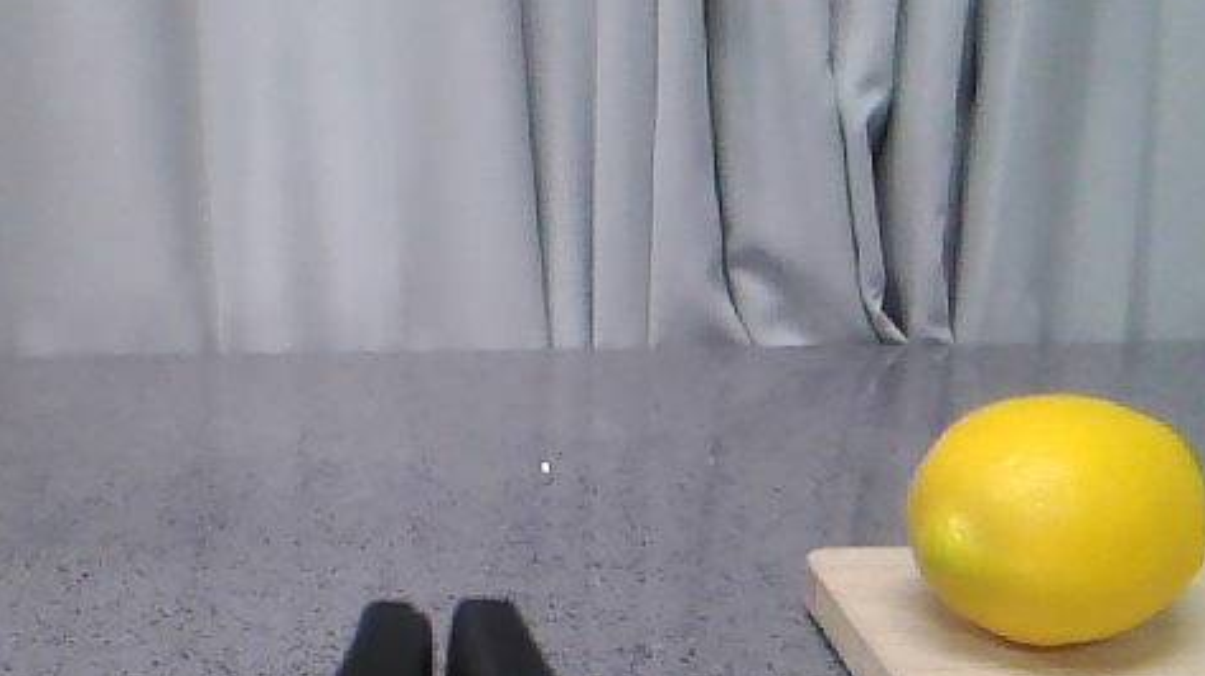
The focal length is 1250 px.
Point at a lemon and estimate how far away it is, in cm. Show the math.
Pixel: (1058, 509)
Edge pixels: (1058, 395), (1058, 644)
Apparent size = 644 − 395 = 249 px
Real size ≈ 6.5 cm
Depth = focal length × real size / apparent size = 1250 × 6.5 / 249 = 32.6 cm
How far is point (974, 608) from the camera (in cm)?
32.4
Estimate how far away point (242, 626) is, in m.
0.394
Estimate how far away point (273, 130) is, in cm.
70.5
